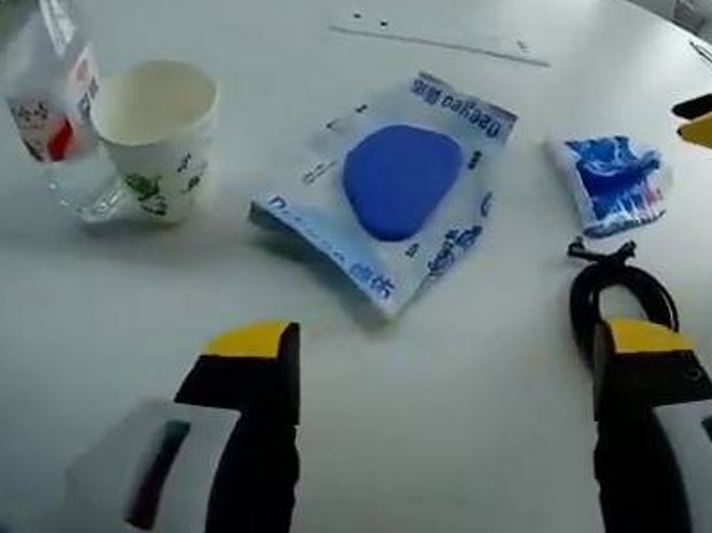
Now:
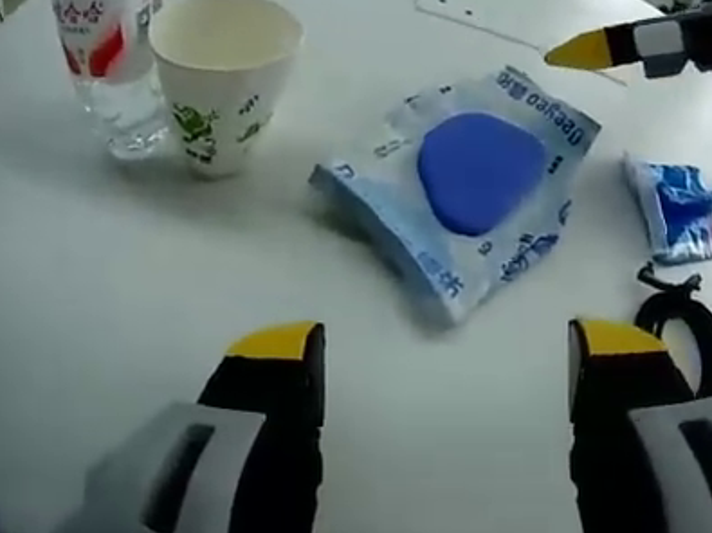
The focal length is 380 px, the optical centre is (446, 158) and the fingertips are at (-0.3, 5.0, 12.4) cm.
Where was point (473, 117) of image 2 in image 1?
[390, 130]
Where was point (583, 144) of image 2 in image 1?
[501, 136]
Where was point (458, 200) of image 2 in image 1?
[383, 210]
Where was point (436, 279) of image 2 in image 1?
[368, 285]
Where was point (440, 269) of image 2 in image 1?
[372, 275]
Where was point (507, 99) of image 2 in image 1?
[423, 106]
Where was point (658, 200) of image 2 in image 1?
[580, 177]
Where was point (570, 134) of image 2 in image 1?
[487, 128]
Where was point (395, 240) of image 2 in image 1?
[327, 258]
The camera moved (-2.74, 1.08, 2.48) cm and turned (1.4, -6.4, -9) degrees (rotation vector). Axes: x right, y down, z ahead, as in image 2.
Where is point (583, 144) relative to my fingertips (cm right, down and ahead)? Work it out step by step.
Same point in image 1: (501, 136)
Lens distortion: too large to triangulate
Depth ≈ 29.6 cm
Right of the camera ≈ 11.1 cm
Down from the camera ≈ -1.1 cm
From the fingertips = (right, down, depth) - fingertips = (11.1, -1.1, 29.6) - (-0.3, 5.0, 12.4) = (11.4, -6.1, 17.2) cm
Between the fingers? no
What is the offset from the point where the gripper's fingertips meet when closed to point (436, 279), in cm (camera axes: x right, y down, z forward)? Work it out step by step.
Same point in image 1: (368, 285)
Lens distortion: too large to triangulate
Depth ≈ 17.8 cm
Right of the camera ≈ -0.5 cm
Down from the camera ≈ 5.9 cm
From the fingertips = (right, down, depth) - fingertips = (-0.5, 5.9, 17.8) - (-0.3, 5.0, 12.4) = (-0.2, 0.9, 5.4) cm
Between the fingers? no
